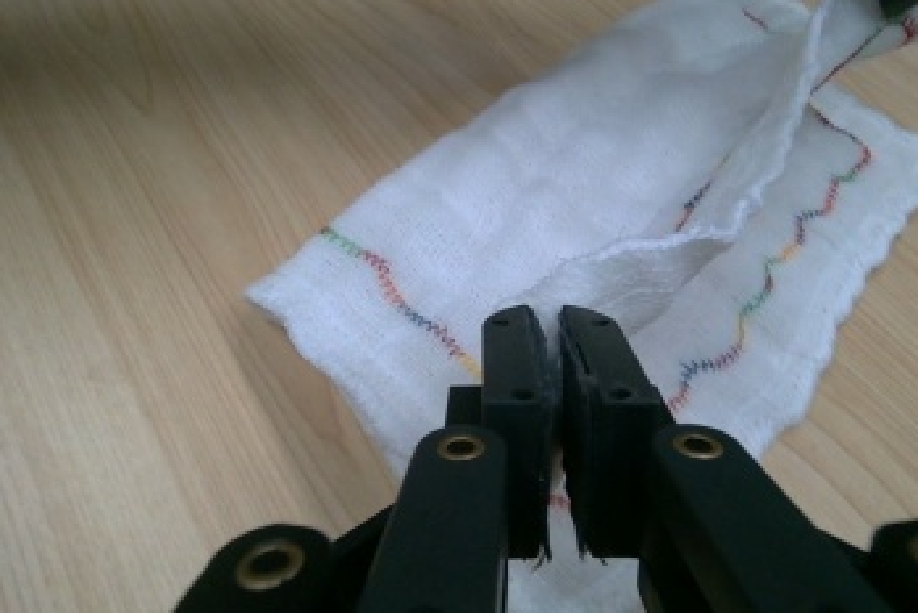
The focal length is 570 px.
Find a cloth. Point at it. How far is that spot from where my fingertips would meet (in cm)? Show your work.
Where the fingertips would meet: at (544, 346), depth ≈ 11.2 cm
Cloth: at (674, 190), depth ≈ 20.7 cm
Ahead = object depth - fingertip depth = 20.7 - 11.2 = 9.5 cm
Right of the fingertips ≈ 5.5 cm
Down from the fingertips ≈ -5.1 cm
Straight-line distance = √(ahead² + right² + down²) = √(9.5² + 5.5² + (-5.1)²) = 12.1 cm
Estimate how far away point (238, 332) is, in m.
0.167
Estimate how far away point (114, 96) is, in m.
0.204
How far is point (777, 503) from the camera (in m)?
0.059
